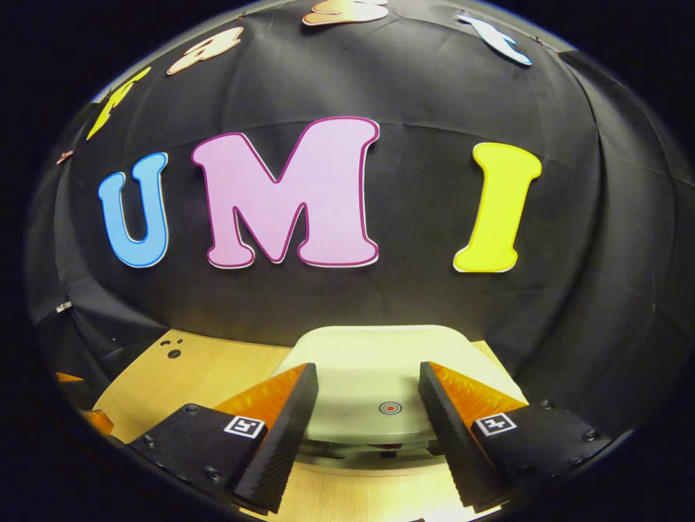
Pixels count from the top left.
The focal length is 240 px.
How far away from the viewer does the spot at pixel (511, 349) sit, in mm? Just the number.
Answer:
533
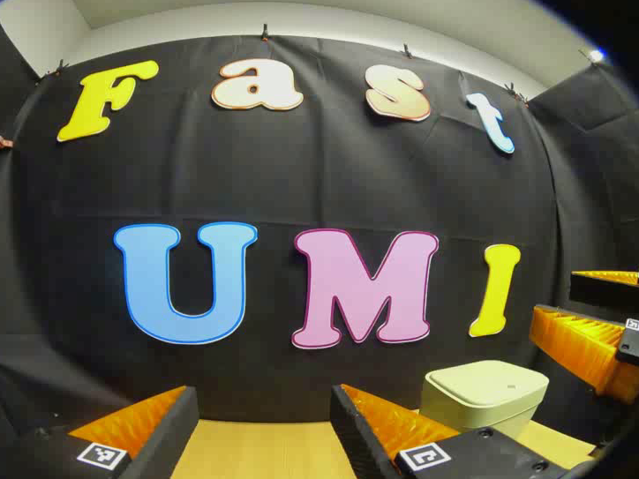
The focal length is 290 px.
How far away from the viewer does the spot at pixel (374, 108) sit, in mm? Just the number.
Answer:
723
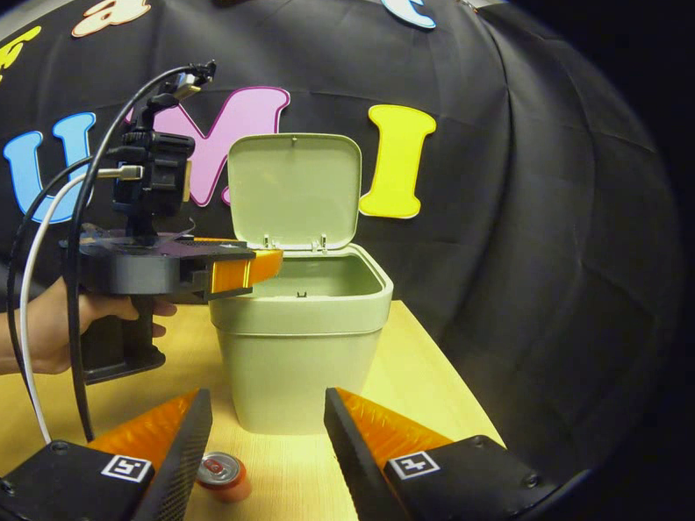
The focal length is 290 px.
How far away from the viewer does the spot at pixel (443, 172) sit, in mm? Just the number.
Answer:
620
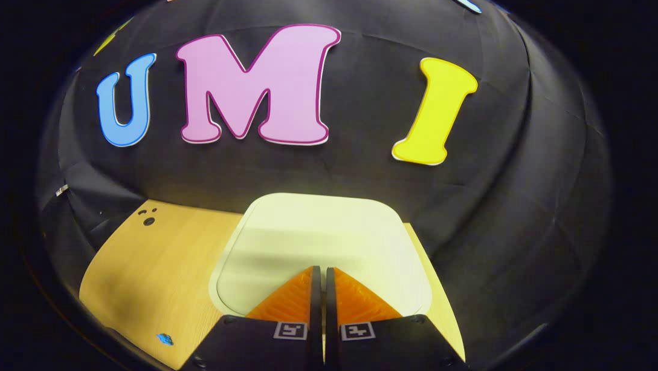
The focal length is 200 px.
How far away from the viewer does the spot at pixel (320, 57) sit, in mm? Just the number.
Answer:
276
